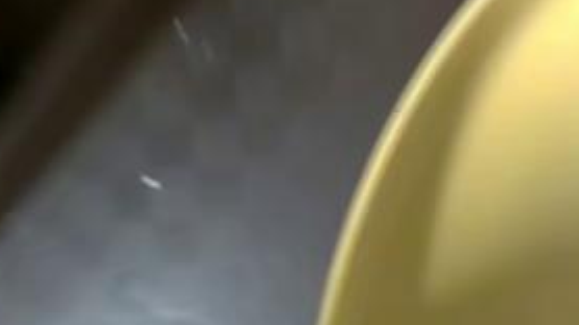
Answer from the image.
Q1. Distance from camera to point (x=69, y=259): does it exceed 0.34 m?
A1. no

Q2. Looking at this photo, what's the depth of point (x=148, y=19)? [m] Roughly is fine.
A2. Somewhere near 0.19 m.

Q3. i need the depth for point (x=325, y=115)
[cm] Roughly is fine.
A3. 18 cm.

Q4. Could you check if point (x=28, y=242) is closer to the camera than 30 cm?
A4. yes

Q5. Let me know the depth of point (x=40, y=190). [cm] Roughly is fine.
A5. Roughly 19 cm from the viewpoint.

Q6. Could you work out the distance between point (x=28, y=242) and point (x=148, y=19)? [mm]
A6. About 70 mm apart.

